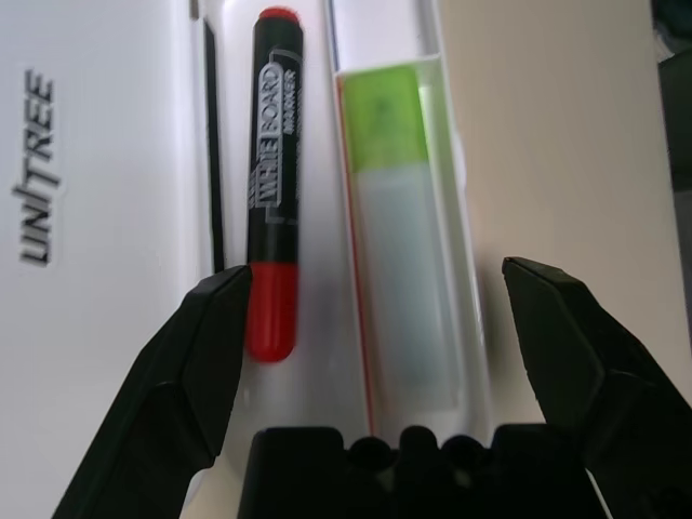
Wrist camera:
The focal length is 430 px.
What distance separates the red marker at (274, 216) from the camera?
14.1 centimetres
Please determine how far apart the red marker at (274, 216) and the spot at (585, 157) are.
10.6 centimetres
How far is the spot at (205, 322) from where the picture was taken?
9.0 centimetres
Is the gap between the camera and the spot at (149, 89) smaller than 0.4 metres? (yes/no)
Yes
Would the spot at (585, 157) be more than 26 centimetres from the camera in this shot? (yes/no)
No
